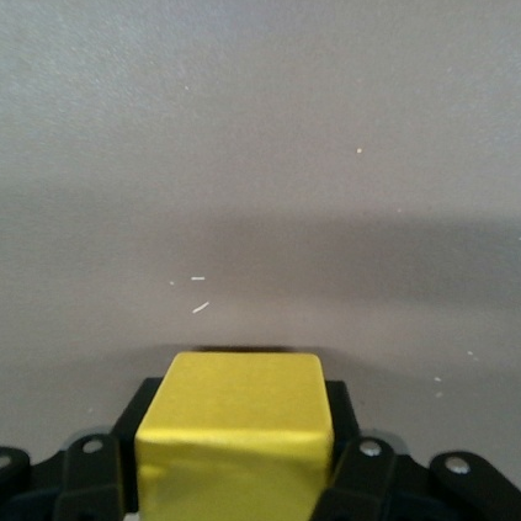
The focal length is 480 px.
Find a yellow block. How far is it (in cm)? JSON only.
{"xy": [235, 431], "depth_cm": 12.0}
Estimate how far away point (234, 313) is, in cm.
17.2
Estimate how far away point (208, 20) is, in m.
0.155
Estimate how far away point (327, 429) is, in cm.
12.3
